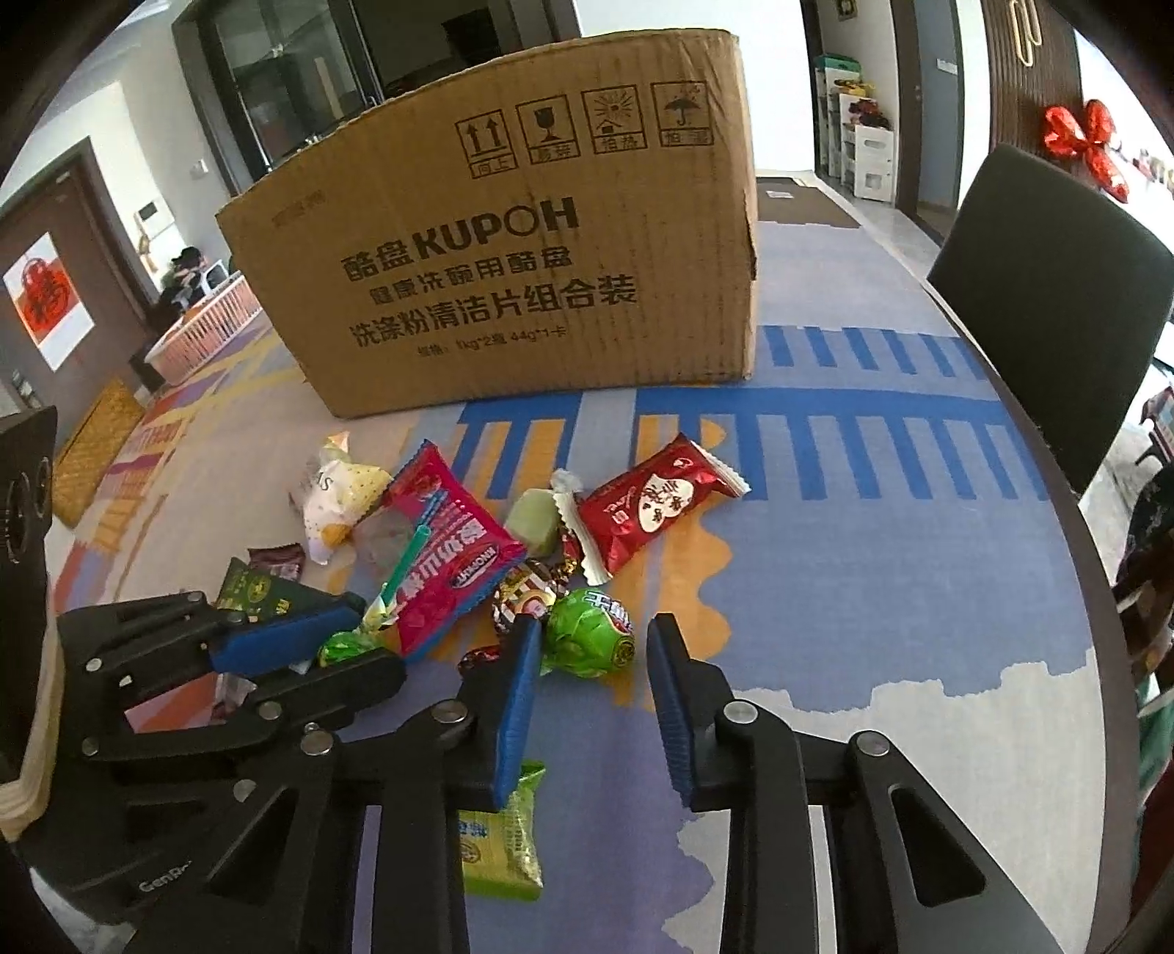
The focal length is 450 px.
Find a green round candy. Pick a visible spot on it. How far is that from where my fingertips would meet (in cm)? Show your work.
Where the fingertips would meet: pixel (597, 630), depth ≈ 12.9 cm
Green round candy: pixel (588, 627), depth ≈ 11.7 cm
Ahead = object depth - fingertip depth = 11.7 - 12.9 = -1.2 cm
Right of the fingertips ≈ -0.2 cm
Down from the fingertips ≈ -0.4 cm
Total distance = sqrt(ahead^2 + right^2 + down^2) = sqrt((-1.2)^2 + (-0.2)^2 + (-0.4)^2) = 1.3 cm
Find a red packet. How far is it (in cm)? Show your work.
Pixel: (637, 505)
Opposite edges: (577, 539), (728, 466)
Apparent size = sqrt((728 - 577)^2 + (539 - 466)^2) = 168 px
Actual size ≈ 5.8 cm
Distance = focal length * actual size / apparent size = 450 * 5.8 / 168 = 15.5 cm
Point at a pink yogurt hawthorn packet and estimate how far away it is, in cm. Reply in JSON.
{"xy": [467, 555], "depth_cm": 14.6}
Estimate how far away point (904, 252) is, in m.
1.743
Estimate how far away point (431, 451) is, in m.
0.183
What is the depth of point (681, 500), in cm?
14.6
